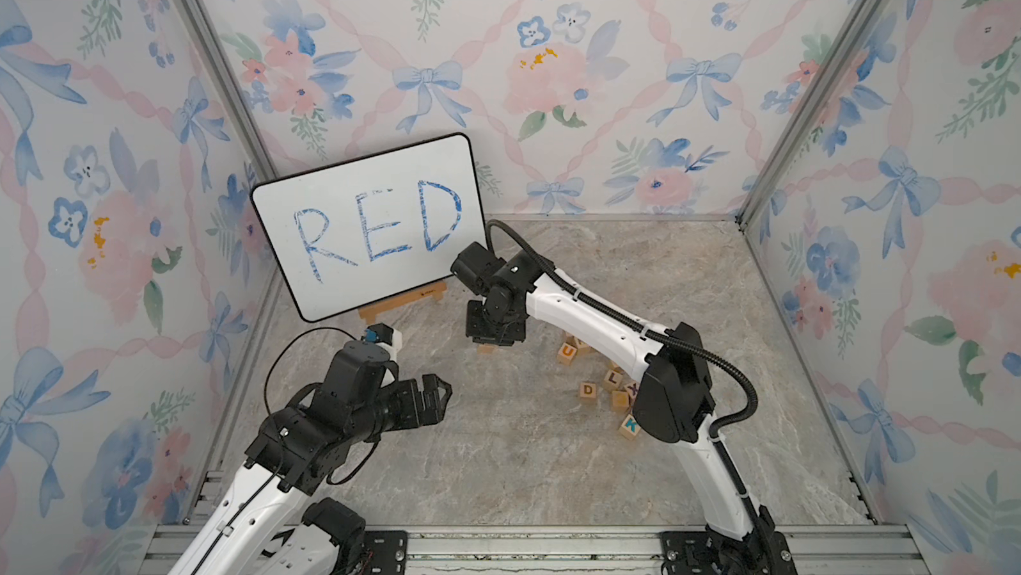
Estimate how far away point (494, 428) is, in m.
0.895
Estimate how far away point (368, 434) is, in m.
0.593
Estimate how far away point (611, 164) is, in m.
1.153
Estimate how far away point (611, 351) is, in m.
0.585
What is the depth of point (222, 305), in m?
0.978
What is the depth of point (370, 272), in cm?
96.7
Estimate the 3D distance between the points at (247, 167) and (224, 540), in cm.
85.9
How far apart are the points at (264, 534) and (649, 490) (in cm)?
62.9
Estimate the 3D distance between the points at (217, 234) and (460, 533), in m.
0.735
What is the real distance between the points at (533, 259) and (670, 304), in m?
0.546
